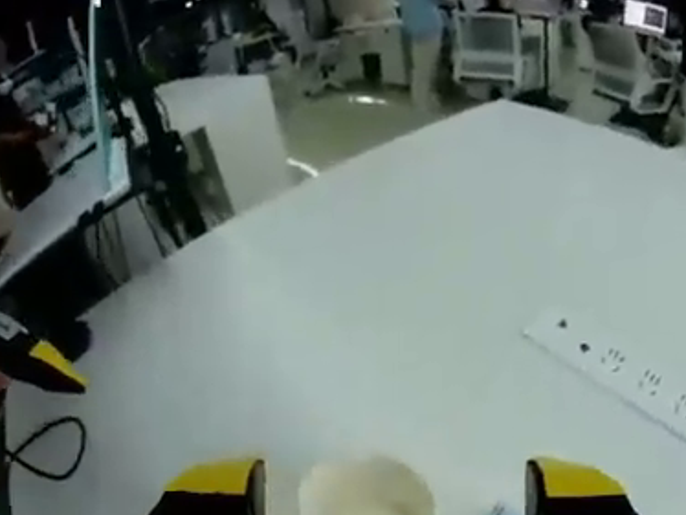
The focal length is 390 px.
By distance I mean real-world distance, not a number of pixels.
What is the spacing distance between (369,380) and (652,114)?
2.74 m

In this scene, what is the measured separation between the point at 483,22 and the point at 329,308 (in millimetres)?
2696

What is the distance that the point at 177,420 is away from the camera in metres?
0.32

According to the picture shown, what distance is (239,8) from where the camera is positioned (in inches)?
163.72

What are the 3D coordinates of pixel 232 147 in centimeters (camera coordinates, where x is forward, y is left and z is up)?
(189.5, 57.8, 56.9)

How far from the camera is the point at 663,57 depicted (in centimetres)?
186.0

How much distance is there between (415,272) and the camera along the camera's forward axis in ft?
1.39

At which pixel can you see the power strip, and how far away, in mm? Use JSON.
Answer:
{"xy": [655, 400], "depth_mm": 229}

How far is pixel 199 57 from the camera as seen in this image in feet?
13.96

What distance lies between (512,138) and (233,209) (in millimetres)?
1676

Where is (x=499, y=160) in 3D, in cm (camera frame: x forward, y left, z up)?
(60.3, -26.0, 16.8)

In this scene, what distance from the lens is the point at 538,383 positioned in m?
0.28

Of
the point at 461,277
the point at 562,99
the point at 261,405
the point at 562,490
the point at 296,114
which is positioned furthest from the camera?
the point at 296,114

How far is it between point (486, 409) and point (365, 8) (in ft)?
17.44

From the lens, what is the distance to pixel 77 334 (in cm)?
43.6

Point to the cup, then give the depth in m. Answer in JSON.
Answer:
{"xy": [367, 514], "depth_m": 0.229}

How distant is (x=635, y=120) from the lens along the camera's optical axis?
1.97 m

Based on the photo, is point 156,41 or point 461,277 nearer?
point 461,277

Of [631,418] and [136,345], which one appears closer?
[631,418]
